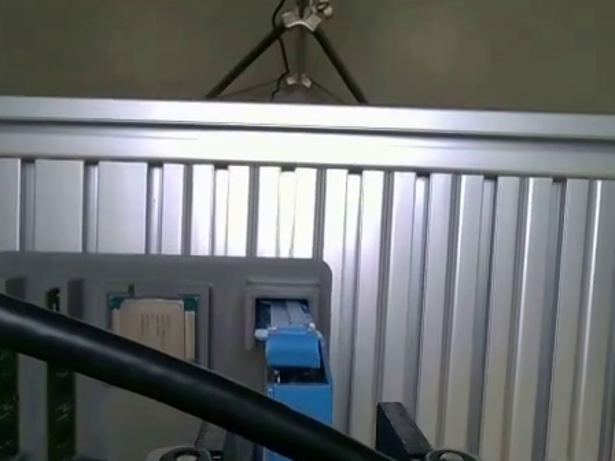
Comparing how far pixel [457, 88] and pixel [586, 249] are from the camera, the farther is pixel [457, 88].
Of pixel [218, 165] and pixel [419, 88], nearest the camera position is pixel [218, 165].
Comparing pixel [214, 227] and pixel [499, 41], the smaller distance from the camera belongs to pixel [214, 227].
